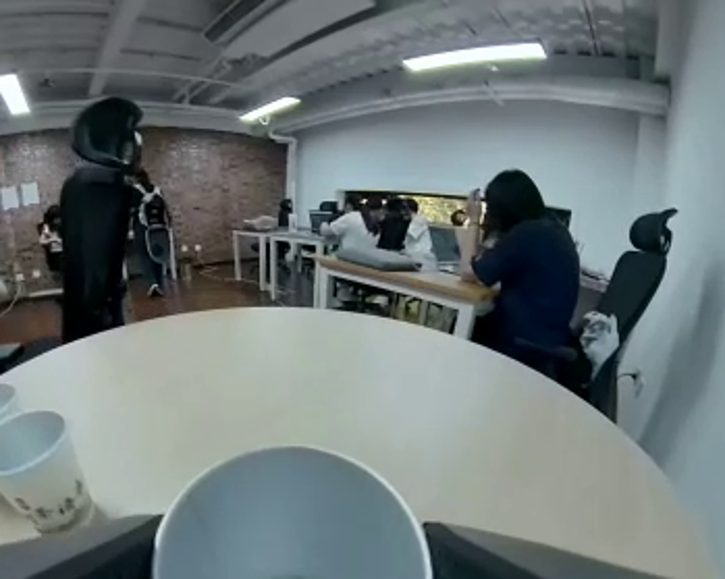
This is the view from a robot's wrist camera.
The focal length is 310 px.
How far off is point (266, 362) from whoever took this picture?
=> Roughly 46 centimetres.
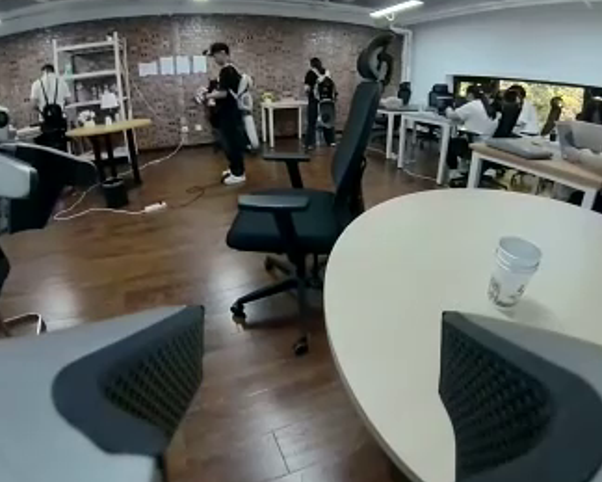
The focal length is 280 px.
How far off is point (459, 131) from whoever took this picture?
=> Roughly 272 centimetres.
